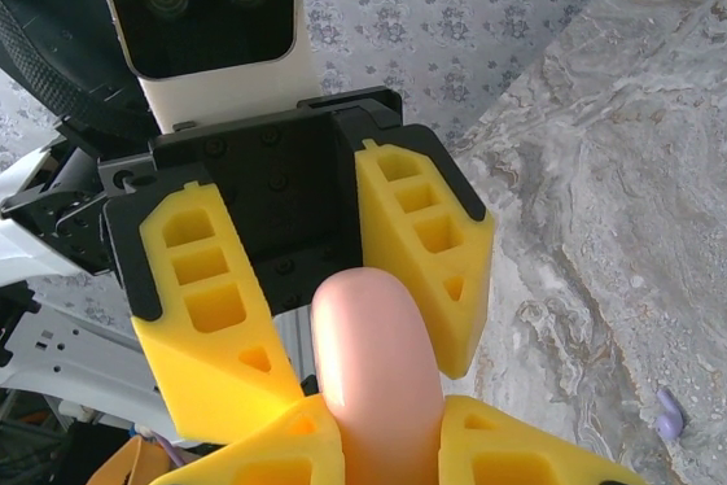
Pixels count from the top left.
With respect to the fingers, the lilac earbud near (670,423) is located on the right.
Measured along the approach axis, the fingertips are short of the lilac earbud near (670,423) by 16.7 centimetres.
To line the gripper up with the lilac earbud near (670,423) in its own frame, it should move 18.0 centimetres right and 17.1 centimetres down.
